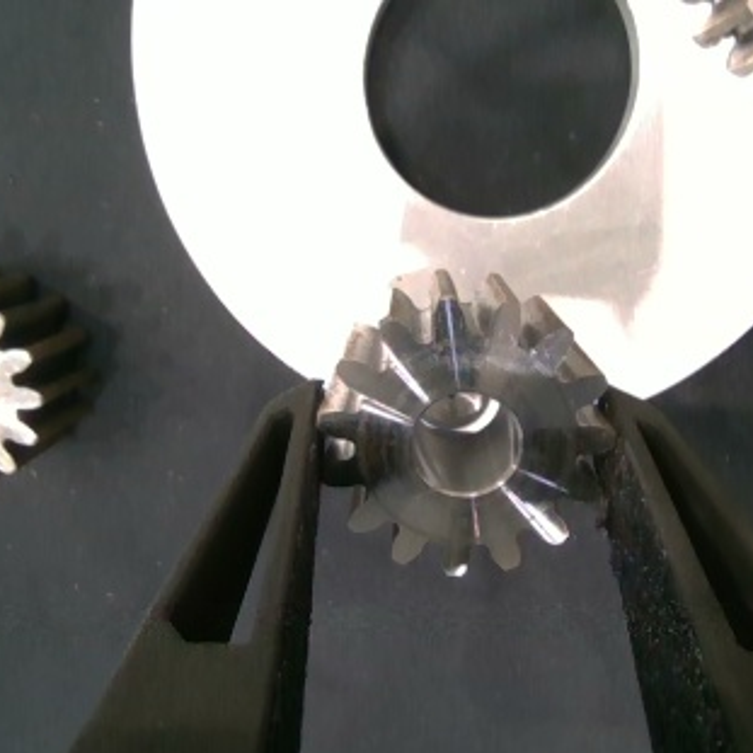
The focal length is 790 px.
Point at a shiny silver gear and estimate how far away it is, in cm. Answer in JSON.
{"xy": [458, 415], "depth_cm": 11.4}
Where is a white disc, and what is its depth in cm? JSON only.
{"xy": [664, 255], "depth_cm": 15.3}
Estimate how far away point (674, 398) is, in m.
0.17
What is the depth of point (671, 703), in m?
0.09
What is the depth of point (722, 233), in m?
0.15
